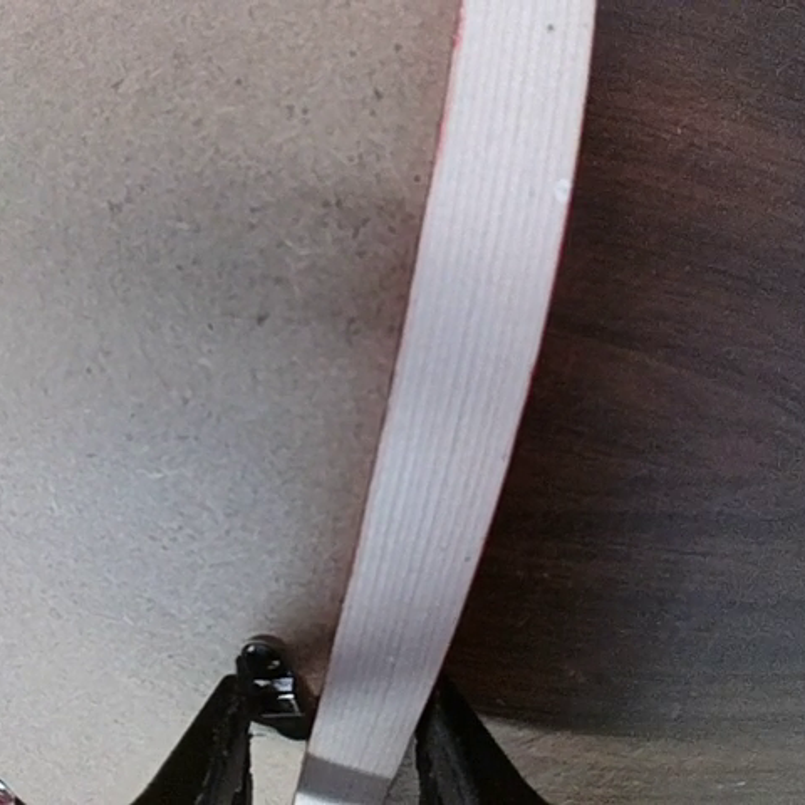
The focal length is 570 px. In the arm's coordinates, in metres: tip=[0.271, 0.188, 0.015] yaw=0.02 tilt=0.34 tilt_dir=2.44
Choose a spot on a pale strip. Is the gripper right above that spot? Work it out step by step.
Pale strip: at (522, 59)
Going straight down, the gripper lands at: (336, 703)
Error right in the image ≈ 0.027 m
Error up in the image ≈ 0.096 m
Image right, in the arm's axes = (cos(yaw), sin(yaw)) = (cos(0.02), sin(0.02)) = (1.000, 0.020)
Image up, in the arm's axes = (-sin(yaw), cos(yaw)) = (-0.020, 1.000)
Move = error right × image right + error up × image up = 0.027 × (1.000, 0.020) + 0.096 × (-0.020, 1.000) = (0.025, 0.097) m
New position = tip + move = (0.271, 0.188) + (0.025, 0.097) = (0.296, 0.285) m
Distance to move = √(0.025² + 0.097²) = 0.100 m
Lined up (within 0.02 m)? 0.100 ≥ 0.02, so no
